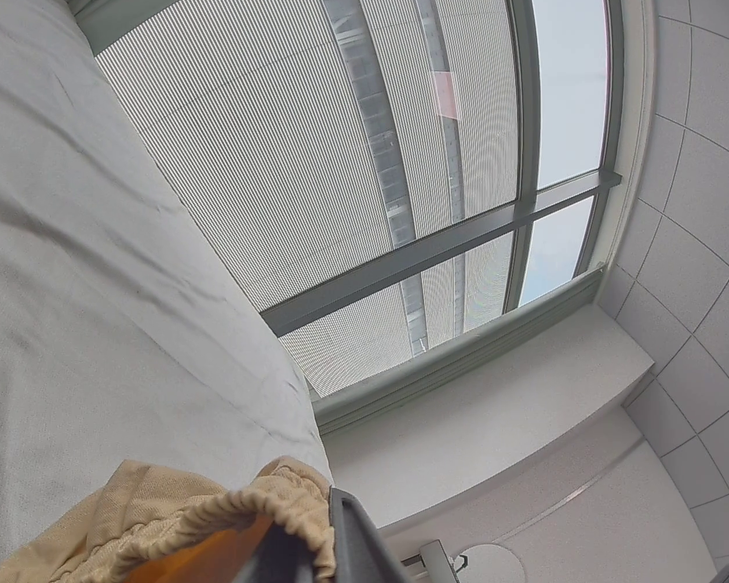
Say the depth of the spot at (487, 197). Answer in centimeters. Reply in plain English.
The spot at (487, 197) lies at roughly 168.3 cm from the camera.
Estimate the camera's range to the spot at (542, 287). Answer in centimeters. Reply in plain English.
From where the picture was taken, the spot at (542, 287) is about 236.7 cm away.
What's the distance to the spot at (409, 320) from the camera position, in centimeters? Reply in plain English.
The spot at (409, 320) lies at roughly 186.7 cm from the camera.
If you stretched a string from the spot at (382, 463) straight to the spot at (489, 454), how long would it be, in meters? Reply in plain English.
A string stretched from the spot at (382, 463) to the spot at (489, 454) would measure 0.755 m.
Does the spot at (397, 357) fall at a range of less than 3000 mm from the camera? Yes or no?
Yes
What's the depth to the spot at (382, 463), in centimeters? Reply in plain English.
The spot at (382, 463) appears at a camera distance of 190.1 cm.
